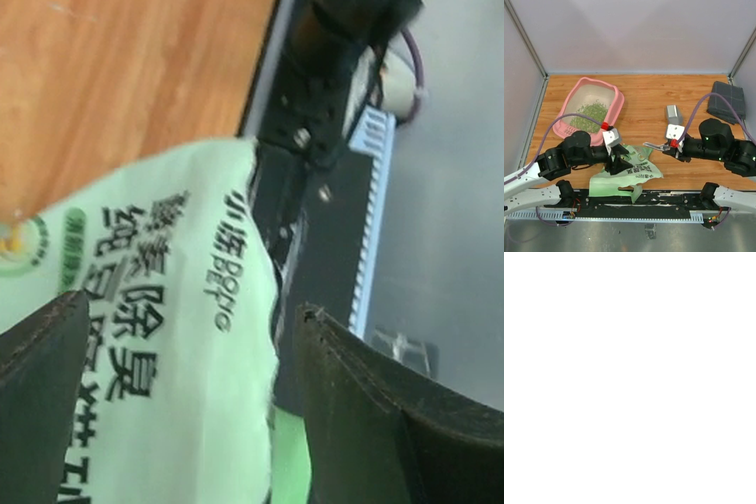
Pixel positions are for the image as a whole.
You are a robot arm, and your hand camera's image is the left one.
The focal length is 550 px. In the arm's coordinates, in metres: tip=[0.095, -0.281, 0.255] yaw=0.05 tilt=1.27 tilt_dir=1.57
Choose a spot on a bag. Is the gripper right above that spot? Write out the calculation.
Bag: pixel (154, 264)
Spot straight below the gripper: (155, 362)
Offset right in the picture ≈ -0.003 m
Offset up in the picture ≈ 0.041 m
Picture right, in the arm's axes = (cos(yaw), sin(yaw)) = (cos(0.05), sin(0.05)) = (0.999, 0.050)
Picture up, in the arm's axes = (-sin(yaw), cos(yaw)) = (-0.050, 0.999)
Move = offset right × picture right + offset up × picture up = -0.003 × (0.999, 0.050) + 0.041 × (-0.050, 0.999) = (-0.005, 0.041) m
Goal = tip + move = (0.095, -0.281) + (-0.005, 0.041) = (0.090, -0.240) m
Distance to move = √((-0.005)² + 0.041²) = 0.041 m
Lined up (within 0.02 m)? 0.041 ≥ 0.02, so no
